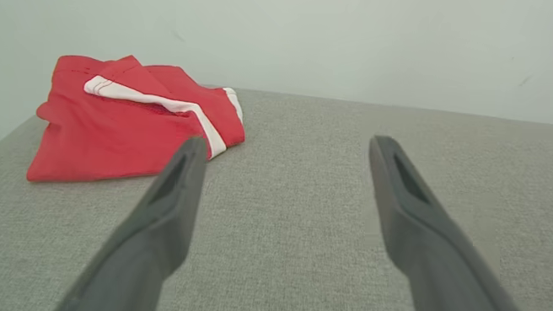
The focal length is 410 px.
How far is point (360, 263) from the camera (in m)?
0.262
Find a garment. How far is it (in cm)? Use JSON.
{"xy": [125, 108], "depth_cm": 36.3}
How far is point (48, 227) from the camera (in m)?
0.278
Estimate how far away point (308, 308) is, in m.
0.235
